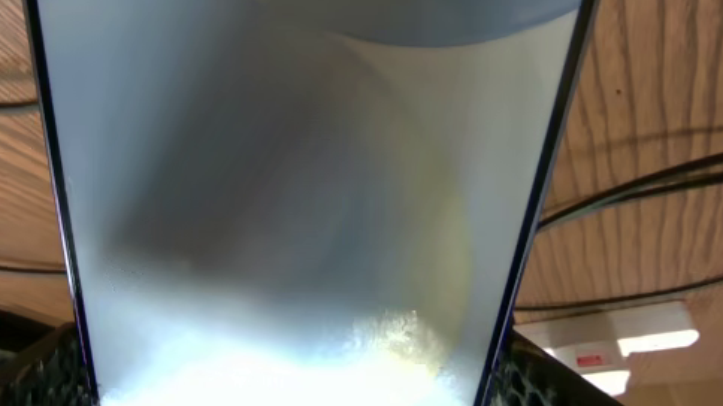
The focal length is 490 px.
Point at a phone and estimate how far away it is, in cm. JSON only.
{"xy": [309, 61], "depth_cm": 6.7}
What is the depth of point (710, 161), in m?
0.221
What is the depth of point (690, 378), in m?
0.639
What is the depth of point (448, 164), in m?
0.072
